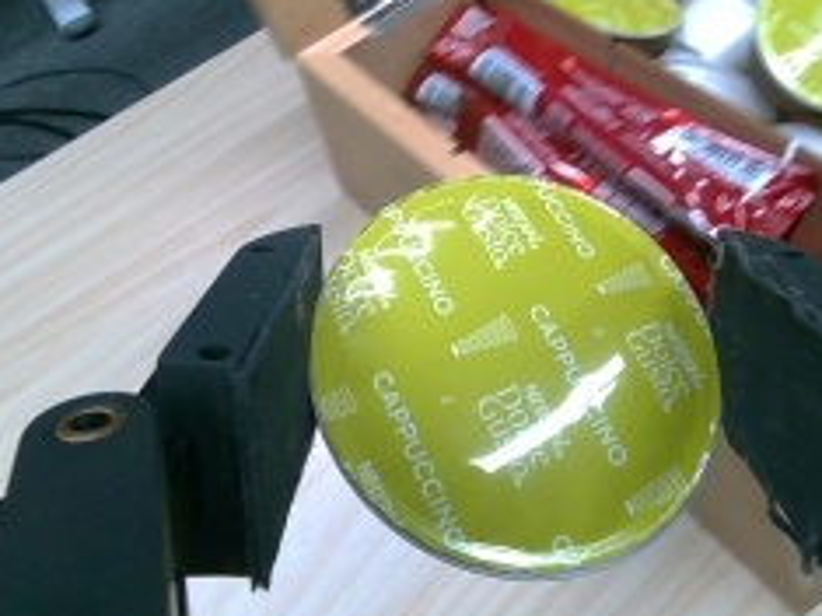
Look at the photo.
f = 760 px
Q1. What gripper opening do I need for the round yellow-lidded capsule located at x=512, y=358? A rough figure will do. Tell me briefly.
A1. 5 cm, roughly.

